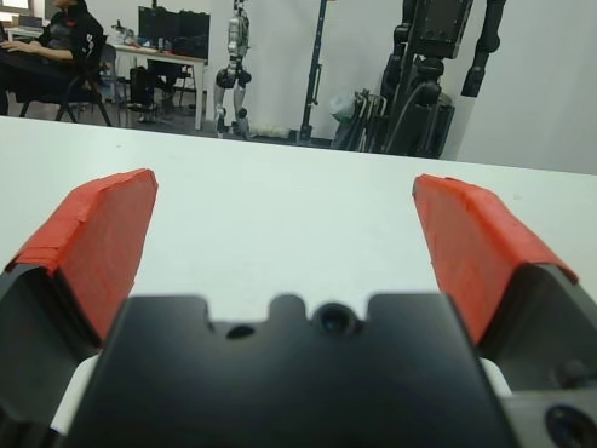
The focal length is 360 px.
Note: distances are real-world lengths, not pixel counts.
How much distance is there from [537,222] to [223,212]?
42.3cm

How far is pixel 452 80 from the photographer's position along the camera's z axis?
10.033 ft

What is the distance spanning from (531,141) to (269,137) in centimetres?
235.1

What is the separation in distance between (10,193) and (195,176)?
18.7 centimetres

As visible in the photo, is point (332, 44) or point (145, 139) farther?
point (332, 44)

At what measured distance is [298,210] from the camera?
1.323 feet

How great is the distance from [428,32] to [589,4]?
164.0cm

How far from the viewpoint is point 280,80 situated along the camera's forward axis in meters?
3.542

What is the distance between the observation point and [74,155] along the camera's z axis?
442mm

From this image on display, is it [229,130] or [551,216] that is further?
[229,130]

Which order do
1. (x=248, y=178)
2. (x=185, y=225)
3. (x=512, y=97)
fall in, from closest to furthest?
(x=185, y=225), (x=248, y=178), (x=512, y=97)

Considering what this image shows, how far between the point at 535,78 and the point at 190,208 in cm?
337.9

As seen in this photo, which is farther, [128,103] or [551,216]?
[128,103]

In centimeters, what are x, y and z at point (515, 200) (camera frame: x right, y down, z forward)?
(34.2, -3.8, 58.5)

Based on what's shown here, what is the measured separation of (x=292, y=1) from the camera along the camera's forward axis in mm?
3235

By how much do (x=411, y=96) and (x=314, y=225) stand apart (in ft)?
8.047

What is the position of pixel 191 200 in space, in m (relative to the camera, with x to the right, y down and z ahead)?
(-0.112, -0.025, 0.377)

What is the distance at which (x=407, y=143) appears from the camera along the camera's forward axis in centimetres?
269.0

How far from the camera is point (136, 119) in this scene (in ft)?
11.073

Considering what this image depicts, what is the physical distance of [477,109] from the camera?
2958mm

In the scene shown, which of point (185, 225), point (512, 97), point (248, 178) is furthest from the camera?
point (512, 97)

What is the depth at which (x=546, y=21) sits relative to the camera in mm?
2697

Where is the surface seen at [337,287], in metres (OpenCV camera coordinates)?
(0.029, 0.047, 0.274)
